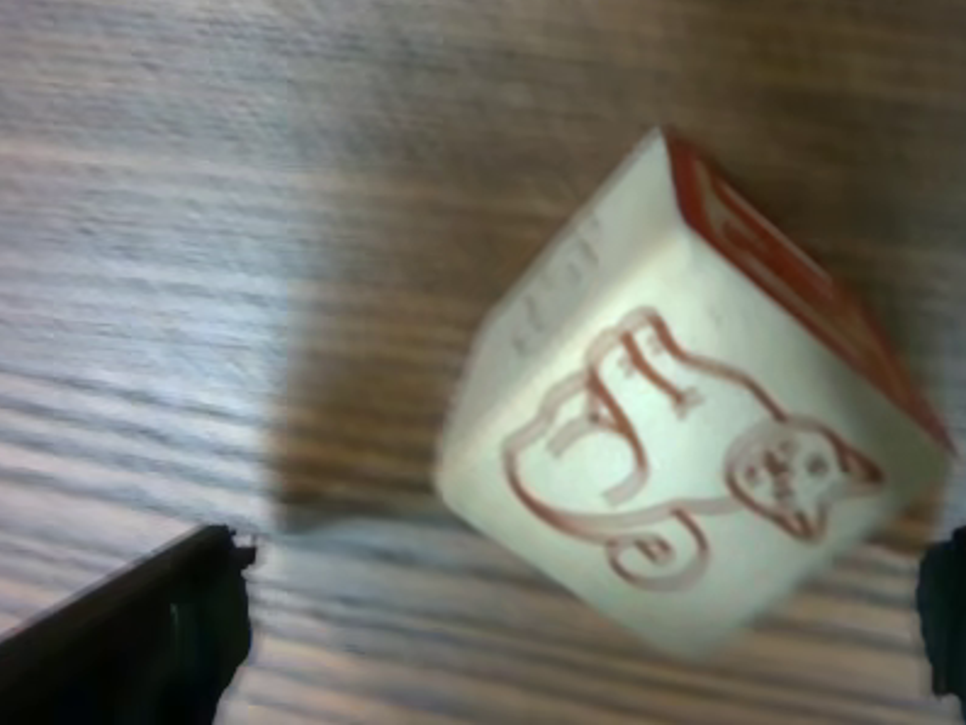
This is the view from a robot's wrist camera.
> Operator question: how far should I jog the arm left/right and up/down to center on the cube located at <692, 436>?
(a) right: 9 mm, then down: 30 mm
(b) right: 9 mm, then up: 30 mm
(b)
